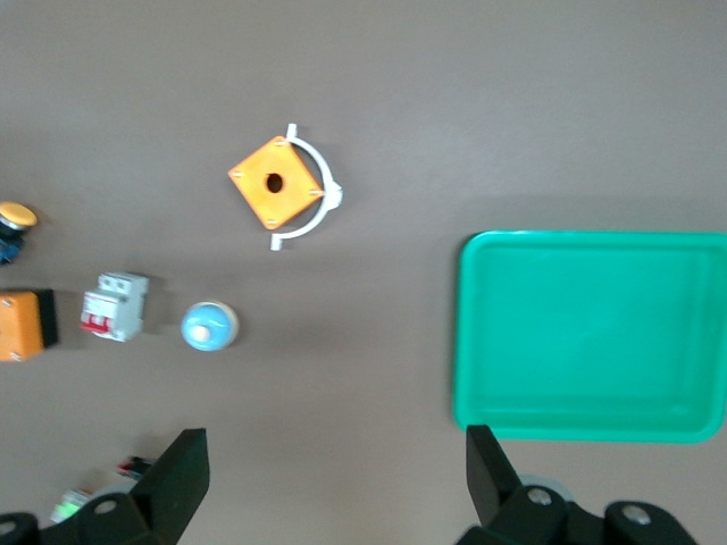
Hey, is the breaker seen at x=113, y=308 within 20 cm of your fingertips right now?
no
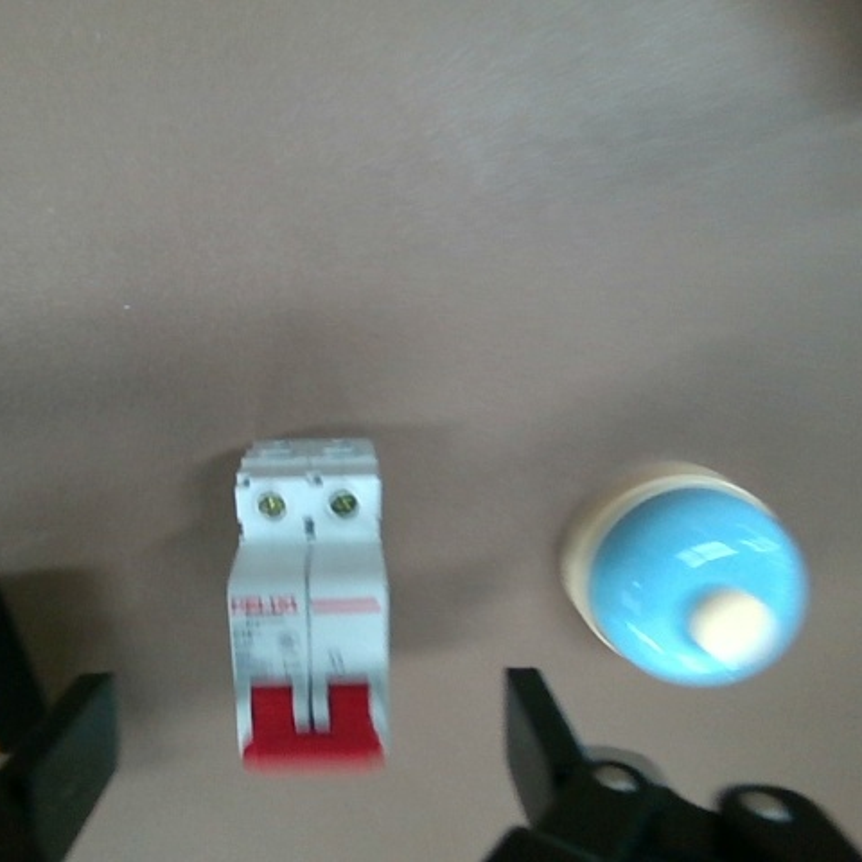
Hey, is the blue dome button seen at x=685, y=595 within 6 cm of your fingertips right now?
no
